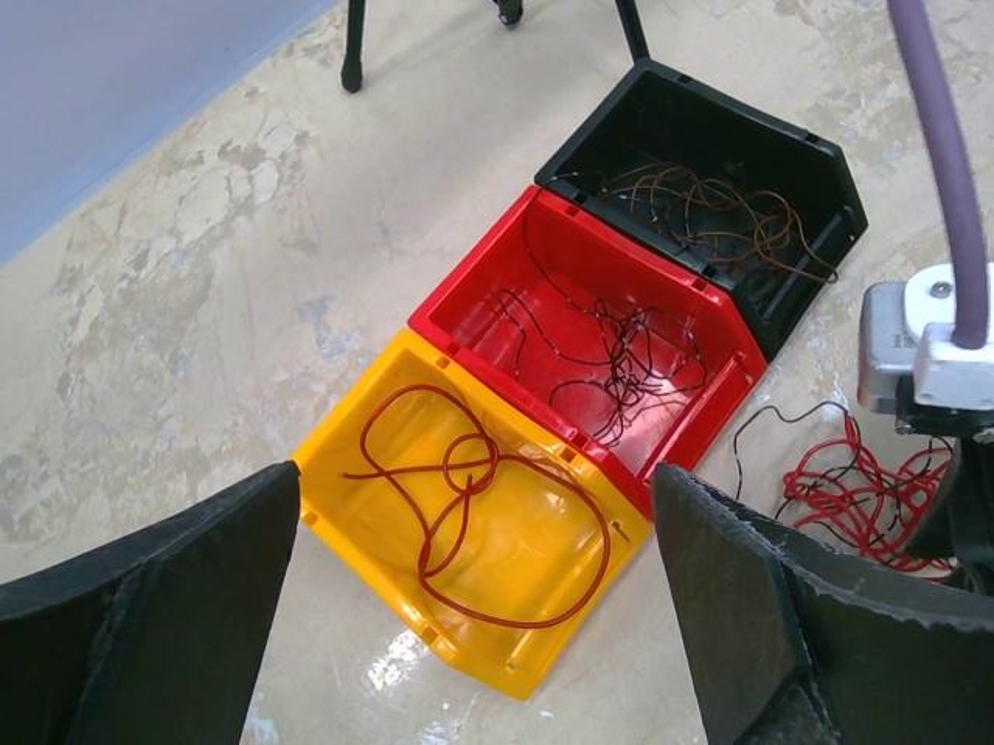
[request] How far off is the yellow bin at (513, 544) from the hand's fingertips? Round it.
[reply] 24 cm away.
[request] Does the black bin at (699, 117) sit on the left-hand side of the gripper in this picture?
[reply] No.
[request] does the gripper's pointing line pass within 5 cm of the red bin at (466, 295)
[reply] No.
[request] Tell me the along-axis distance from the gripper's tips to the red bin at (466, 295). Round it.
[reply] Estimated 21 cm.
[request] Work out how far the black bin at (699, 117) is from the camera's viewpoint. Round it.
[reply] It's roughly 40 cm from the lens.
